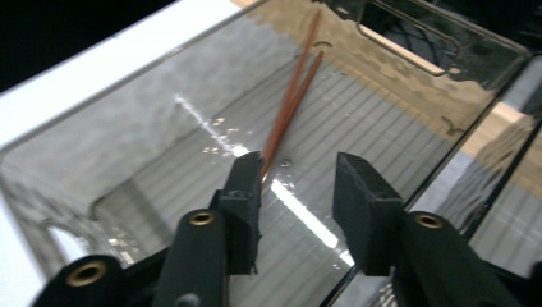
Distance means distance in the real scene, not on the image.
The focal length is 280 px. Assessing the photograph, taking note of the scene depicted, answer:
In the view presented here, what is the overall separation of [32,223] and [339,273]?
0.534 feet

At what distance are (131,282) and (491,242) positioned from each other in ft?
0.71

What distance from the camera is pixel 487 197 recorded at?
0.12 meters

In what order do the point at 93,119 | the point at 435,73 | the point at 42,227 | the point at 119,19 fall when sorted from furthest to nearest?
the point at 119,19 > the point at 435,73 > the point at 93,119 > the point at 42,227

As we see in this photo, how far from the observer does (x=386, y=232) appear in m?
0.07

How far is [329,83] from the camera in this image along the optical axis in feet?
0.82

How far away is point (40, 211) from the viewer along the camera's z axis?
0.446 feet

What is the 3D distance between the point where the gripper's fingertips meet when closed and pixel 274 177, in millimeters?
95

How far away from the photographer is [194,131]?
22.8 centimetres

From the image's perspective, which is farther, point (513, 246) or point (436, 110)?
point (436, 110)

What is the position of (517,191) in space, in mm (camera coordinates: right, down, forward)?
(179, 27, 200)

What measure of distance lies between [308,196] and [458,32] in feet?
0.49

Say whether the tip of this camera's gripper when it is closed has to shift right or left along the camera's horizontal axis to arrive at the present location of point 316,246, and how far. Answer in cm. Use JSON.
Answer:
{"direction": "right", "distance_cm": 2.1}

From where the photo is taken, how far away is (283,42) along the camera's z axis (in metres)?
0.24

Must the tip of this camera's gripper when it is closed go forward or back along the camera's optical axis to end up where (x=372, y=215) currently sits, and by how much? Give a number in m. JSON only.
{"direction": "back", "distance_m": 0.039}

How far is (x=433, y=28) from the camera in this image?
196 mm

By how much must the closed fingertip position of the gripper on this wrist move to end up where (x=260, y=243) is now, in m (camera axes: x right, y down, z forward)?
(-0.016, 0.053, 0.071)

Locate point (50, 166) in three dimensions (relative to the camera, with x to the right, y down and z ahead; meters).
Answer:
(-0.125, 0.008, 0.156)

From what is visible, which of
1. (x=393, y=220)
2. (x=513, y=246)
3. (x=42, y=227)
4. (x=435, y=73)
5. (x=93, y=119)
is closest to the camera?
(x=393, y=220)

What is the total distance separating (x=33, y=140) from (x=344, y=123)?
8.00 inches

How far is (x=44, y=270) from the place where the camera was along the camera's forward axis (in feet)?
0.34

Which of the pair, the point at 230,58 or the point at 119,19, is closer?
the point at 230,58

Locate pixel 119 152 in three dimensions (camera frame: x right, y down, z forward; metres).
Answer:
(-0.103, 0.000, 0.188)

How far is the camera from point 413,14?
202 mm

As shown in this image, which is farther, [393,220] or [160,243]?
[160,243]

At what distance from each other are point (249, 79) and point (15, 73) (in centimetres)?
25.1

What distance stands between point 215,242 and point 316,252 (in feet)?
0.44
